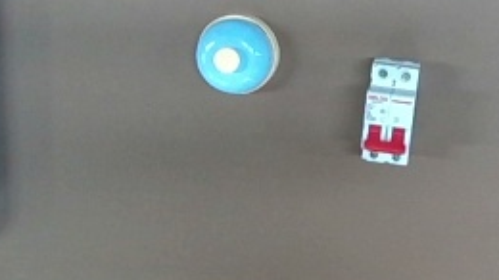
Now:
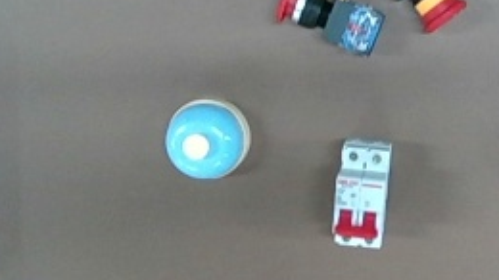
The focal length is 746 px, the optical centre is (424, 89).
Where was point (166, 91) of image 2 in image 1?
[196, 5]
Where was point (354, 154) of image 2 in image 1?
[383, 71]
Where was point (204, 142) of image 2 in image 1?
[234, 57]
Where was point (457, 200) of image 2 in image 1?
[484, 121]
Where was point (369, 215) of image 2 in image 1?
[398, 131]
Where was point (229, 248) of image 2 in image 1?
[257, 163]
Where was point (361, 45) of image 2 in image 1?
out of view
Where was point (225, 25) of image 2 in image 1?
out of view
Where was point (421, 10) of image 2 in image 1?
out of view
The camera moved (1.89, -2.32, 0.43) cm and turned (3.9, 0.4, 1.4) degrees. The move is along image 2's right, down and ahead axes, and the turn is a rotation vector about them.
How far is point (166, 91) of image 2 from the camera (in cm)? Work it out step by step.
In image 1: (196, 5)
Lens distortion: small
With the camera's turn undone = (196, 5) rotated by (-3.9, -0.4, -1.4) degrees = (190, 62)
Parallax in y = 62 − 91 = -29 px
Pixels from centre = 62 − 89 = -27 px
Depth = (focal length × move down − pixels from centre × move ahead) / parallax = (746 × (-2.32) − (-27) × 0.43) / (-29) = (-1730.72 − (-11.61)) / (-29) = -1719.11 / (-29) = 59.3 cm
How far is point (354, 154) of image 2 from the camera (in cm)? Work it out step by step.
In image 1: (383, 71)
Lens distortion: small
With the camera's turn undone = (383, 71) rotated by (-3.9, -0.4, -1.4) degrees = (378, 123)
Parallax in y = 123 − 154 = -31 px
Pixels from centre = 123 − 89 = 34 px
Depth = (focal length × move down − pixels from centre × move ahead) / parallax = (746 × (-2.32) − 34 × 0.43) / (-31) = (-1730.72 − 14.62) / (-31) = -1745.34 / (-31) = 56.3 cm
